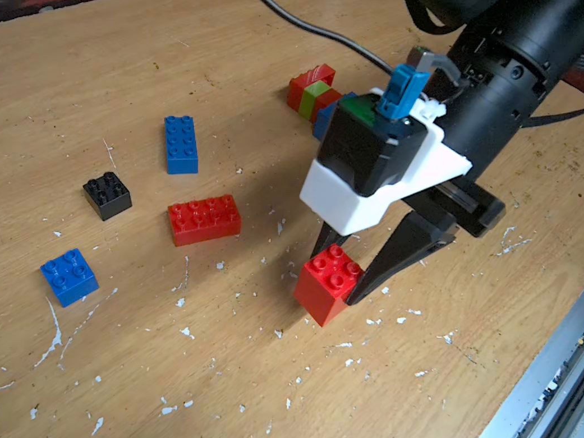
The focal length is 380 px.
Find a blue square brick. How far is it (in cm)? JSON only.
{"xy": [68, 272], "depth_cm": 30.1}
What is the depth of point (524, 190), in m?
0.45
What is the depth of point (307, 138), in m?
0.45
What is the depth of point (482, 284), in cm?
36.7
